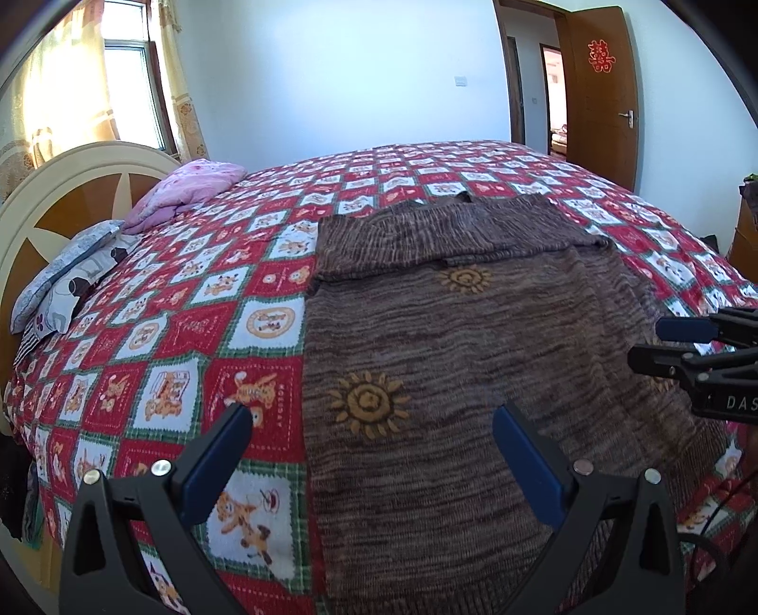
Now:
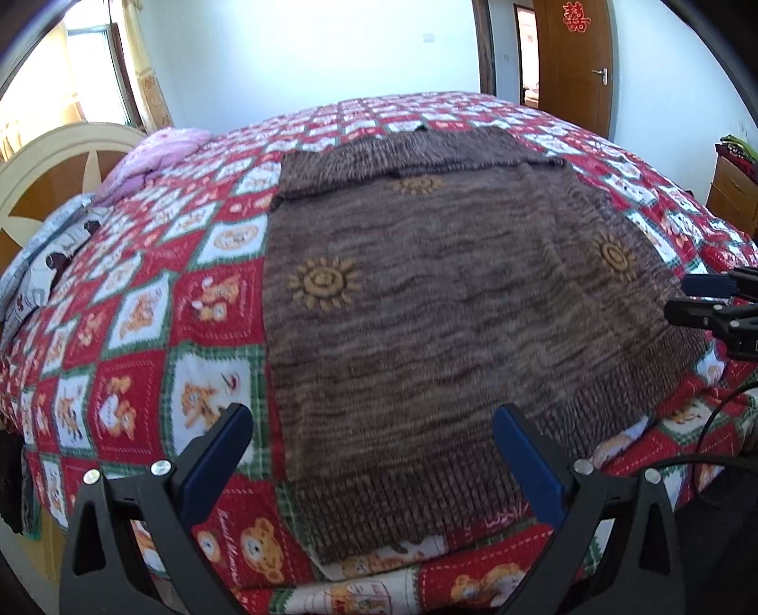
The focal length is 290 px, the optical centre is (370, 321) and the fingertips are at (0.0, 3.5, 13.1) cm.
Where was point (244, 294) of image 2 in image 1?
[281, 400]
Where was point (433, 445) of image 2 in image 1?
[466, 576]
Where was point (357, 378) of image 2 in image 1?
[400, 511]
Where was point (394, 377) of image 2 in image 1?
[437, 513]
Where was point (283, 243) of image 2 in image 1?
[323, 345]
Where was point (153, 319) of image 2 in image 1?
[182, 408]
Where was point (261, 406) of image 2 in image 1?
[301, 526]
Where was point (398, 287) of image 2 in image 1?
[447, 418]
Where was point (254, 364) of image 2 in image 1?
[294, 484]
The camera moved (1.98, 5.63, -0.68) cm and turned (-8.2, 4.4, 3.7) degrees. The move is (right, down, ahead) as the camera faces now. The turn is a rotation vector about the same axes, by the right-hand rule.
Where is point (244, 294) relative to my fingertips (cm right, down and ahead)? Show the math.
Same point in image 1: (281, 400)
Lens distortion: too large to triangulate
Depth by eye ≈ 21.1 cm
Right of the camera ≈ -9.9 cm
Down from the camera ≈ -2.1 cm
Offset = (right, down, depth) - fingertips = (-9.9, -2.1, 21.1) - (0.0, 3.5, 13.1) = (-9.9, -5.6, 8.0) cm
Between the fingers? no
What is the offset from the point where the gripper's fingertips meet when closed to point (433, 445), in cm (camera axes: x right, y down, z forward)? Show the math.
Same point in image 1: (466, 576)
Lens distortion: too large to triangulate
Depth by eye ≈ 13.6 cm
Right of the camera ≈ 3.2 cm
Down from the camera ≈ 6.3 cm
Offset = (right, down, depth) - fingertips = (3.2, 6.3, 13.6) - (0.0, 3.5, 13.1) = (3.2, 2.8, 0.5) cm
Between the fingers? no
